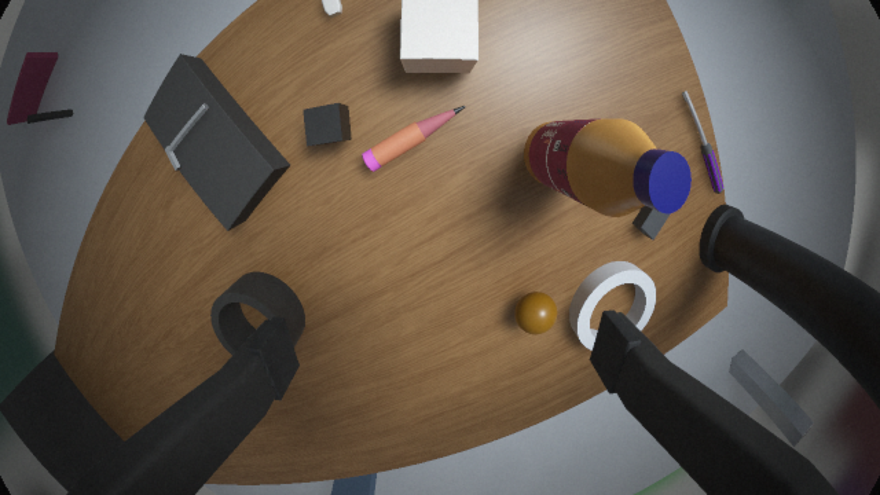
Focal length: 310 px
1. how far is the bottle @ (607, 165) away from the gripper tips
roughly 4.9in
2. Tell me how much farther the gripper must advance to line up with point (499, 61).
roughly 7.6in
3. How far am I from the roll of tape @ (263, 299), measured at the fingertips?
roughly 9.3in
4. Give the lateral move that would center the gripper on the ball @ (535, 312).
right by 3.4in
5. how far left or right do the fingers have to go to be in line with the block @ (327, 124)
left by 3.5in
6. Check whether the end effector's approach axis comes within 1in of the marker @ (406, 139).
no
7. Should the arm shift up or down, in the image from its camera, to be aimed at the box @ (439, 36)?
up
